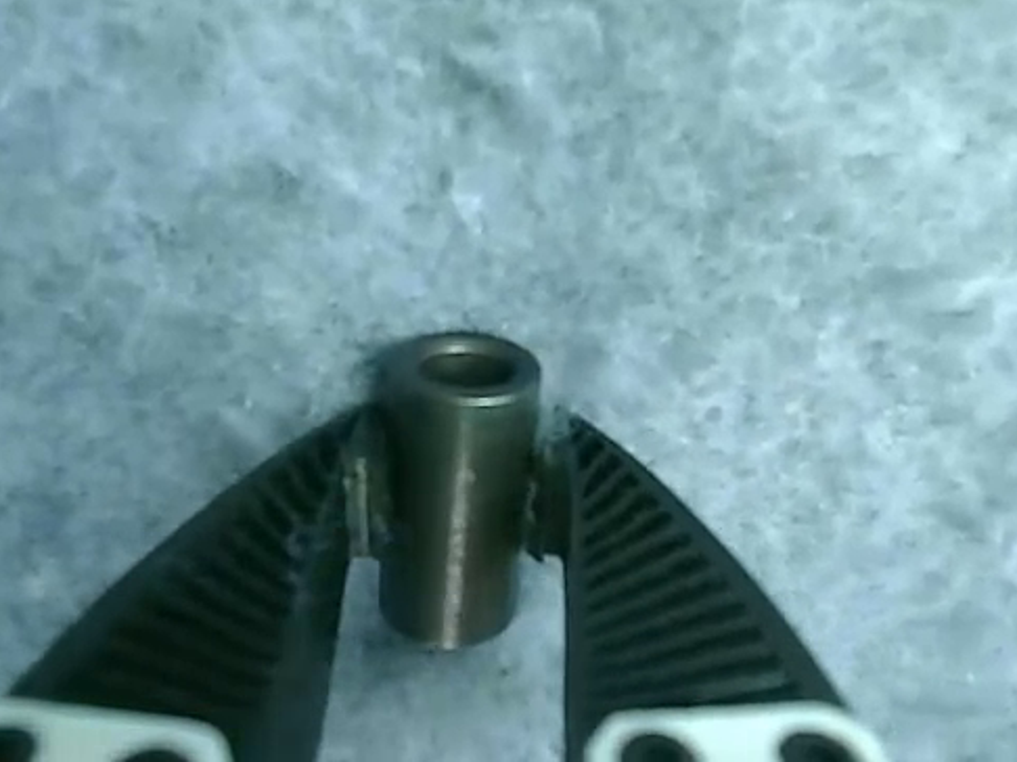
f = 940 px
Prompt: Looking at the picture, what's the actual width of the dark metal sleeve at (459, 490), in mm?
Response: 17 mm

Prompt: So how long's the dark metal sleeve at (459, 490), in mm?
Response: 38 mm

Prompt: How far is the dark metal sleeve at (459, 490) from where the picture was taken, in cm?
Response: 11 cm

